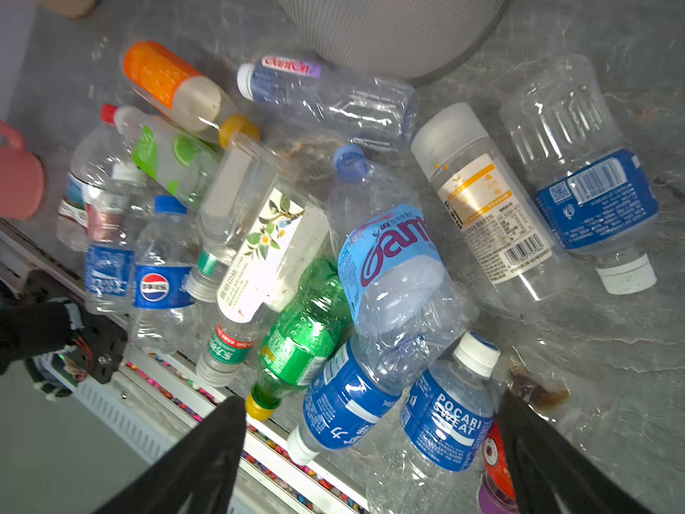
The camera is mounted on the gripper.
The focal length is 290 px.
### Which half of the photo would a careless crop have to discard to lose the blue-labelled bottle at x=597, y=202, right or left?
Right.

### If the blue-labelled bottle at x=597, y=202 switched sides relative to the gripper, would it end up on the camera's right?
No.

